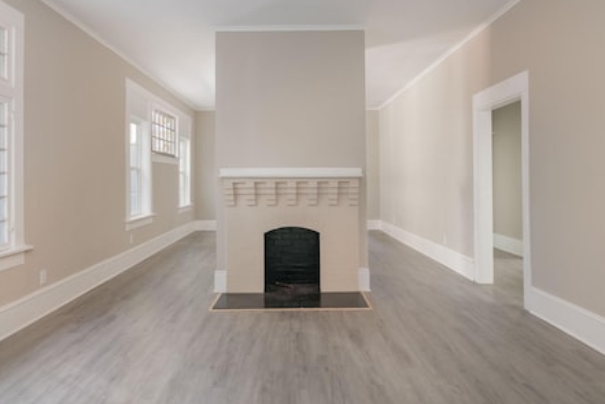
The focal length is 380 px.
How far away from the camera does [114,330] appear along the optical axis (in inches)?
126

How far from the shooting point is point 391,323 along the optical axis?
3.38 meters

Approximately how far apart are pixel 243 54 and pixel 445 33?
236cm

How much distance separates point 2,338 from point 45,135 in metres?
1.74

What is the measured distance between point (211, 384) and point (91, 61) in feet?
12.3

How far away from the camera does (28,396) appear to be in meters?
2.25

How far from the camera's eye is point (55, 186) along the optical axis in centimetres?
363

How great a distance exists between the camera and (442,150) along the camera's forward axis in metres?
5.41

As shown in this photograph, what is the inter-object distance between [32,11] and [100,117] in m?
1.42

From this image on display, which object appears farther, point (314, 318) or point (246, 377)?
point (314, 318)

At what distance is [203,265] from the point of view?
5457 millimetres

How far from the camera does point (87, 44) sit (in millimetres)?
4075

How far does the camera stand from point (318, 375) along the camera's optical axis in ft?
8.25

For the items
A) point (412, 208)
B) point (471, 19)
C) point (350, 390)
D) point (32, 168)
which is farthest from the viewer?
point (412, 208)

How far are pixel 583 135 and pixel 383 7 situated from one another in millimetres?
2047

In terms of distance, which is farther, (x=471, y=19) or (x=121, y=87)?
(x=121, y=87)

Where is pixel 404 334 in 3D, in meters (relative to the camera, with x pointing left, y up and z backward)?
(-0.81, -1.05, -3.16)

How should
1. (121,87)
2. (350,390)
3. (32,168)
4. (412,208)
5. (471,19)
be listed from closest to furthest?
(350,390), (32,168), (471,19), (121,87), (412,208)

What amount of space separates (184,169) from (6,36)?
5.50 metres

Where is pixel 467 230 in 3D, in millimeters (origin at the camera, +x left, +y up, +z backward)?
(-2026, -326, -4764)

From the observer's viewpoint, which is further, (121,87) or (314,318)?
(121,87)

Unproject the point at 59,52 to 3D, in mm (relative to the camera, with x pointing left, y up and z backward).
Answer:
(2405, 1481, -3601)

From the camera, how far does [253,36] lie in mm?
4061
